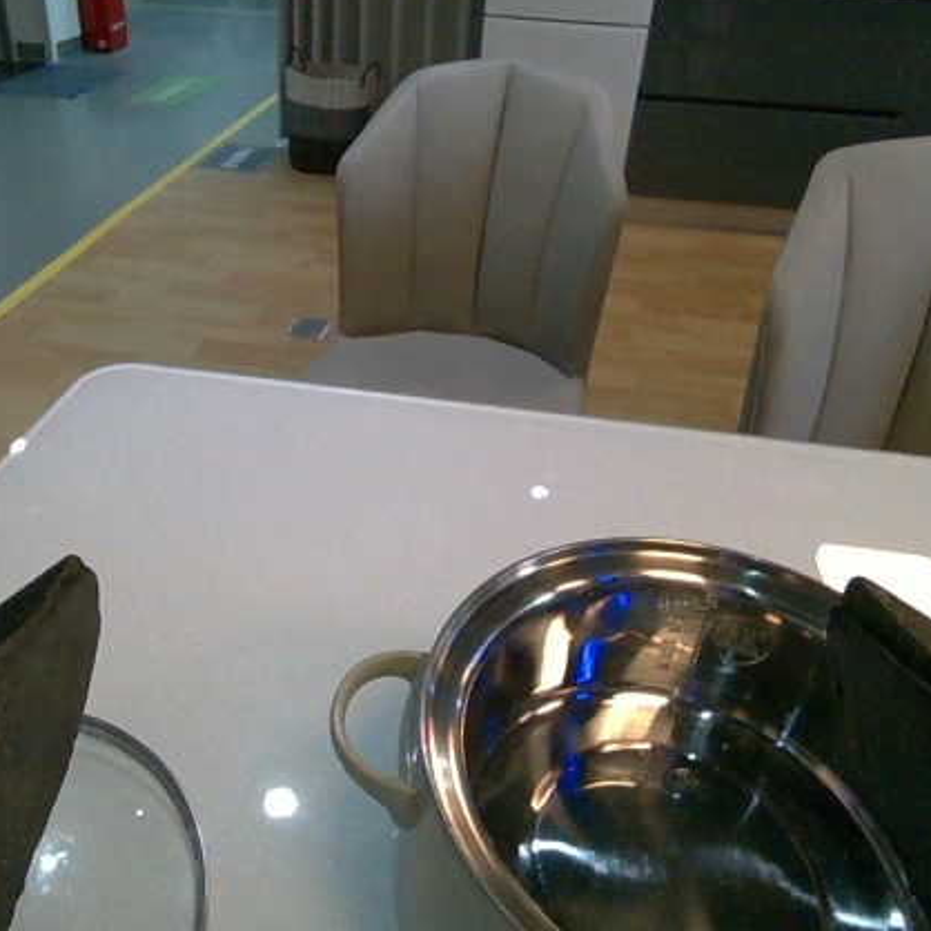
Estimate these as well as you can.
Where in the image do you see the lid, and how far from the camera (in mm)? column 125, row 843, 440 mm
